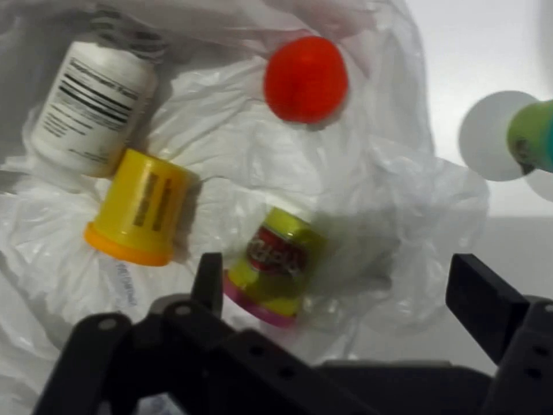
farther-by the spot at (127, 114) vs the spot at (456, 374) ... 12.2 centimeters
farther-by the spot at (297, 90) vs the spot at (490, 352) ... 7.9 centimeters
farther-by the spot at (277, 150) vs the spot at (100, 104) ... 4.4 centimeters
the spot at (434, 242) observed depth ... 21.7 centimeters
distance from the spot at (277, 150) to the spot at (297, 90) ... 4.6 centimeters
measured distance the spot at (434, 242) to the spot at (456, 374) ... 12.9 centimeters
